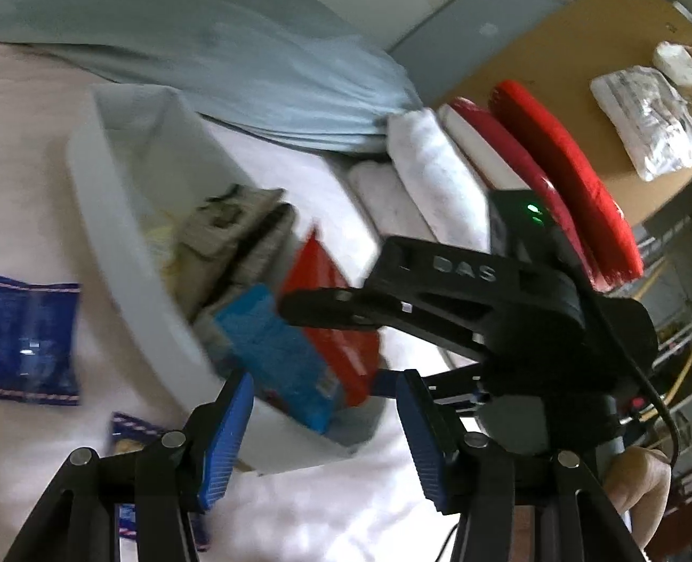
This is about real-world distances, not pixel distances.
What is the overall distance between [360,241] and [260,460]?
16.96 inches

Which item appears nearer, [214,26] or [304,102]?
[214,26]

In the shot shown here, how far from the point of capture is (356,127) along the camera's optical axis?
0.585 metres

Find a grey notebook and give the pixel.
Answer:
(223,227)

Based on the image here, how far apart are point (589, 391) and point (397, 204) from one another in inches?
20.20

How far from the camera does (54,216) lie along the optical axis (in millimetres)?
201

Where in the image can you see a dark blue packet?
(30, 339)

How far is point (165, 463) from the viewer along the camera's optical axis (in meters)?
0.062

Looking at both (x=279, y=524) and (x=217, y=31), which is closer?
(x=279, y=524)

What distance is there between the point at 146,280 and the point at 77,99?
0.344 m

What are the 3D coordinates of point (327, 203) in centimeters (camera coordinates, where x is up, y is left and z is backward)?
(14.0, 3.3, -58.4)

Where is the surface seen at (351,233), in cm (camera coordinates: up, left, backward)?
(8.2, -0.9, -57.2)

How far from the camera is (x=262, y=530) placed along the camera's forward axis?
8.09 inches

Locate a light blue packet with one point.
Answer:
[282,355]

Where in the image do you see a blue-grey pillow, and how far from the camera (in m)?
[191,46], 0.365 m

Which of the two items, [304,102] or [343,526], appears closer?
[343,526]

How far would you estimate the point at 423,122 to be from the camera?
543 millimetres

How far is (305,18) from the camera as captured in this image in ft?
1.574

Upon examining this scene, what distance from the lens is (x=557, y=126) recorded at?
480 mm

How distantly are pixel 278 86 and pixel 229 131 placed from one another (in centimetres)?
12.1

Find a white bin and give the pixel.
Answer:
(127,259)

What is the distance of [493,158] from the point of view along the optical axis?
500mm
